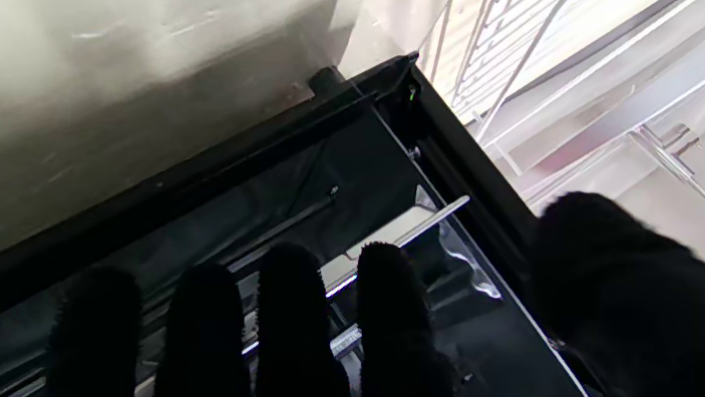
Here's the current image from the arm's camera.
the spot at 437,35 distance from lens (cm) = 30
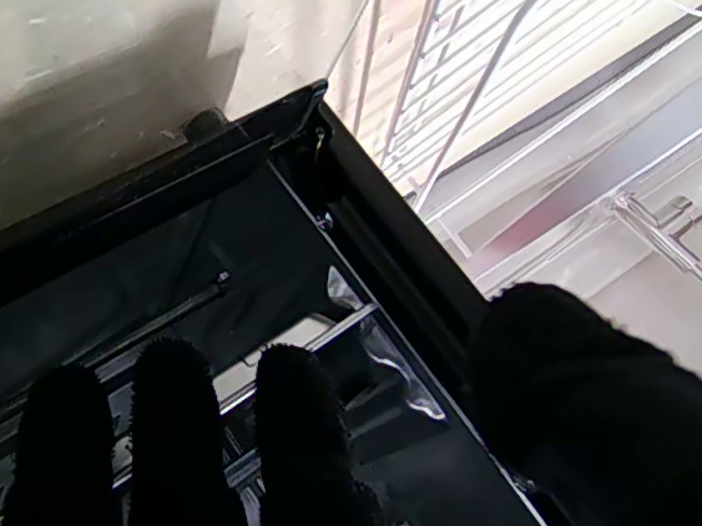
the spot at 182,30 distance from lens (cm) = 18
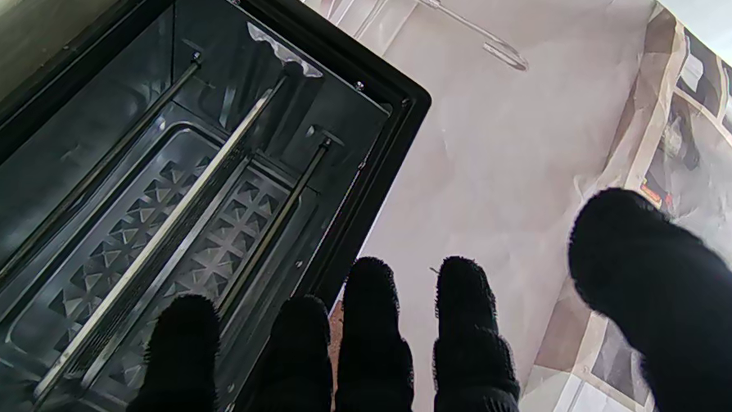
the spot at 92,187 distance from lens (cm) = 34
